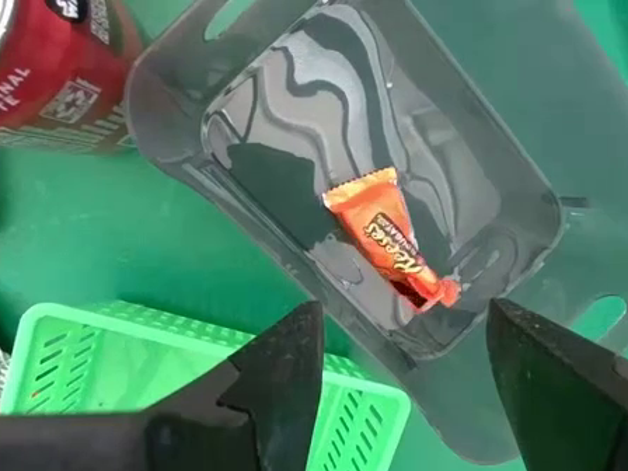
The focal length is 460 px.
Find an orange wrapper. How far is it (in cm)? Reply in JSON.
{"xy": [365, 202], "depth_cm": 21.4}
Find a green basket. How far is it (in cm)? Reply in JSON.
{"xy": [103, 358], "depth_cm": 21.9}
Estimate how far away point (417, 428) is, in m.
0.261
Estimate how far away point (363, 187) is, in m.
0.215
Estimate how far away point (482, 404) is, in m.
0.200
